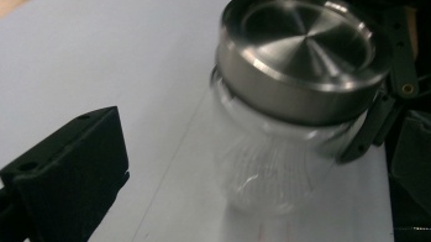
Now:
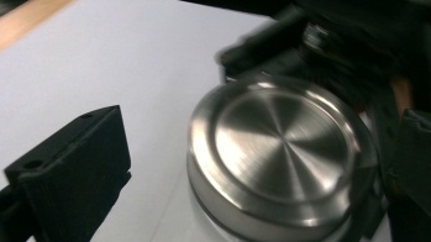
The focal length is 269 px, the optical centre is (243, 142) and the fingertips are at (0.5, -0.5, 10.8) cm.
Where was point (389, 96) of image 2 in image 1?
[400, 12]
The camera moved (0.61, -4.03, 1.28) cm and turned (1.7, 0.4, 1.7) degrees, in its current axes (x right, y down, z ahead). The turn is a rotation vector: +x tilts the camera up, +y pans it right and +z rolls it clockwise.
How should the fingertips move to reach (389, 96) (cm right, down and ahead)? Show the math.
In image 1: (400, 12)
Lens distortion: small
Without the rotation = (400, 12) rotated by (-1.7, -0.4, -1.7) degrees = (392, 18)
Parallax in y = 18 − 96 = -78 px
Pixels from centre = 18 − 142 = -124 px
Depth = (focal length × move down − pixels from centre × move ahead) ÷ parallax = (269 × (-4.03) − (-124) × 1.28) ÷ (-78) = (-1084.07 − (-158.72)) ÷ (-78) = -925.35 ÷ (-78) = 11.9 cm
Right of the camera = (x − centre x) × depth ÷ focal length = (389 − 243) × 11.9 ÷ 269 = 6.5 cm
Down from the camera = (y − centre y) × depth ÷ focal length = (96 − 142) × 11.9 ÷ 269 = -2.0 cm
Offset = (right, down, depth) − fingertips = (6.5, -2.0, 11.9) − (0.5, -0.5, 10.8) = (6.0, -1.5, 1.1) cm
Would closing now pinch that exact spot? no
